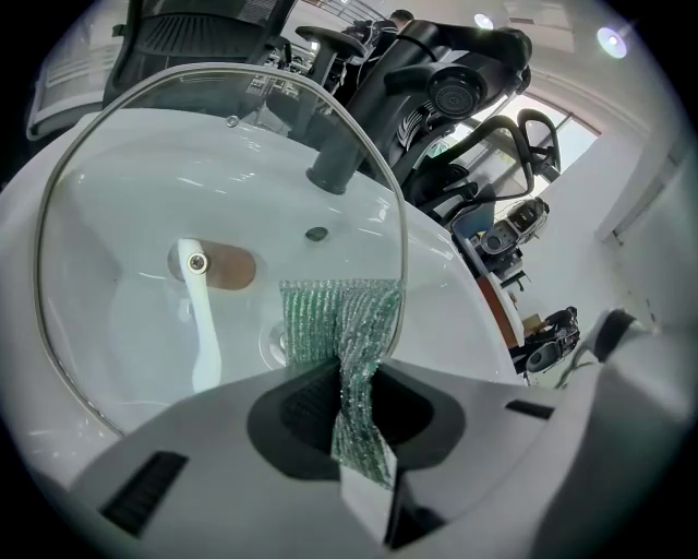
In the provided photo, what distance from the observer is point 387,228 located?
0.610ft

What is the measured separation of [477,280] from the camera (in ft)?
2.67

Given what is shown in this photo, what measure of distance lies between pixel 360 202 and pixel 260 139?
130 mm

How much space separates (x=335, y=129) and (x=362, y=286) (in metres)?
0.14

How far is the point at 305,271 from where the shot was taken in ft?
0.56

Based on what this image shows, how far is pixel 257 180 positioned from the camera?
0.361 ft

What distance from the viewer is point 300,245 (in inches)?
5.84

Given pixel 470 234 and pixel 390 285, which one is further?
pixel 470 234

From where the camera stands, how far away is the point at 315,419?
7.4 centimetres

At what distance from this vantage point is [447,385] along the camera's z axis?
61mm

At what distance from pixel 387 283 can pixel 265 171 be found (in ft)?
0.44

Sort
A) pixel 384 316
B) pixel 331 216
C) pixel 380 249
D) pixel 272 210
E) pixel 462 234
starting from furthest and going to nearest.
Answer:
pixel 462 234
pixel 380 249
pixel 331 216
pixel 272 210
pixel 384 316

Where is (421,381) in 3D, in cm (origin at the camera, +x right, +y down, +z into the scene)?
(3.5, 5.1, 6.8)

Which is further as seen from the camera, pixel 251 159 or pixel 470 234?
pixel 470 234

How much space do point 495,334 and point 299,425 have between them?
34.4 centimetres

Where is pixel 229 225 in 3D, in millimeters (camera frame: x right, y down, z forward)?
(-94, -41, 108)

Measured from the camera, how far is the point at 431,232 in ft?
0.94

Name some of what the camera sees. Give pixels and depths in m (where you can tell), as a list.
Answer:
- green mesh scrub cloth [338,317]
- lid [131,218]
- brown knob [229,265]: 0.106 m
